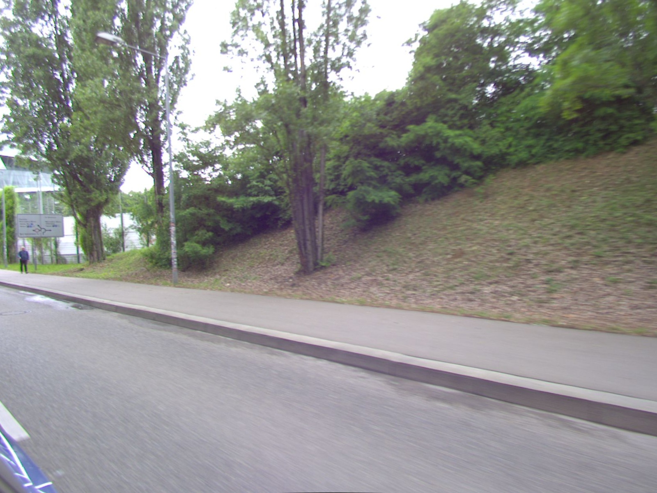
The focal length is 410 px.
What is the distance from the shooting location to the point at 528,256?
9.69 meters

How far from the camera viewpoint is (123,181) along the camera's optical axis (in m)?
26.5

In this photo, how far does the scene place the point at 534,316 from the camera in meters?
7.25

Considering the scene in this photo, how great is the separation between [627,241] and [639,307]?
8.34 ft

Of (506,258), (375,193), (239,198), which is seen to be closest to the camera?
(506,258)

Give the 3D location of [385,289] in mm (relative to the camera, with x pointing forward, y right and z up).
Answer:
(10500, 1463, -1078)

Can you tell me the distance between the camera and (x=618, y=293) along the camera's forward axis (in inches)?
293

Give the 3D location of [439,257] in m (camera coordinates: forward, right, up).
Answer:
(11.20, 3.05, -0.29)

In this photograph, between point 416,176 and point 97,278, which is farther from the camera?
point 97,278

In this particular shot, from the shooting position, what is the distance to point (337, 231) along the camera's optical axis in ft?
51.0

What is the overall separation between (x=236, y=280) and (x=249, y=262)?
1.60 metres

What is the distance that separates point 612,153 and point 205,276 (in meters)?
15.0

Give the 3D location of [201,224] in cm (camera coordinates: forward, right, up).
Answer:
(2141, -658, 109)

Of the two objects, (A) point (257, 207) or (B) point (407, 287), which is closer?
(B) point (407, 287)

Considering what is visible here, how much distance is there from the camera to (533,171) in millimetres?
13106

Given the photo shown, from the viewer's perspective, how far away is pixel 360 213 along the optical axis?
1501 centimetres

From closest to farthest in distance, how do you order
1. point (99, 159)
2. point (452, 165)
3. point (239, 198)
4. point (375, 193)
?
point (375, 193), point (452, 165), point (239, 198), point (99, 159)

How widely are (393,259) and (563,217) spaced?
4558 mm

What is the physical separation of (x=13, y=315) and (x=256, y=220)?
1027 centimetres

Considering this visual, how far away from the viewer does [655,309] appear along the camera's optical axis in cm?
663

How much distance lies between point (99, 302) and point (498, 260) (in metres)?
10.6

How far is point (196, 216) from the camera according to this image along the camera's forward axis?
58.6 ft

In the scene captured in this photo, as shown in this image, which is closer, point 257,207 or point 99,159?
point 257,207
